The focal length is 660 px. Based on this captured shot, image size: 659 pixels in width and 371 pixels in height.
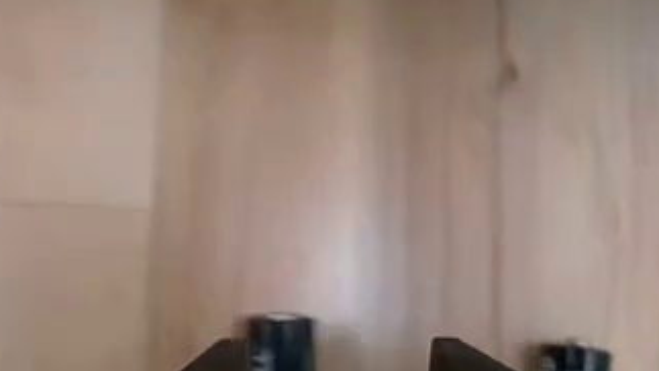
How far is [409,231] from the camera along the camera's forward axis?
0.469 feet

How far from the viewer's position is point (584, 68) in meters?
0.158

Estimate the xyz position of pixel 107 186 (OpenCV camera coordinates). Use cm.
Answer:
(-4.5, 0.0, 13.1)

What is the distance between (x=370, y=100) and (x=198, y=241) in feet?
0.156

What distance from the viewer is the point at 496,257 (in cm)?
14.6

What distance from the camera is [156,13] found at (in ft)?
0.459

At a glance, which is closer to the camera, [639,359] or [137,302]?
[137,302]

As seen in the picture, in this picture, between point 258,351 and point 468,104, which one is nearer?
point 258,351

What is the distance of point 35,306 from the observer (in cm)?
12.4

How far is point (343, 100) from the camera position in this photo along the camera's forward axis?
14.5 centimetres

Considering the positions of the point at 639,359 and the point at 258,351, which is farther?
the point at 639,359

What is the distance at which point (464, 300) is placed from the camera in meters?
0.143

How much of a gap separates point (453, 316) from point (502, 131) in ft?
0.139

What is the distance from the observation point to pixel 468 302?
0.468 feet

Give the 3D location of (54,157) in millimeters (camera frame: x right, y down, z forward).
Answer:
(-55, -6, 130)

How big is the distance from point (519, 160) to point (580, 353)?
4.3cm

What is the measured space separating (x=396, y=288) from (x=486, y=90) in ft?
0.159

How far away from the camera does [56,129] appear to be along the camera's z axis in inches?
5.16

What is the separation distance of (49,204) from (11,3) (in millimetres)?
42

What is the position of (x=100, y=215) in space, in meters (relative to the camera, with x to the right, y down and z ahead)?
(-0.046, 0.006, 0.130)
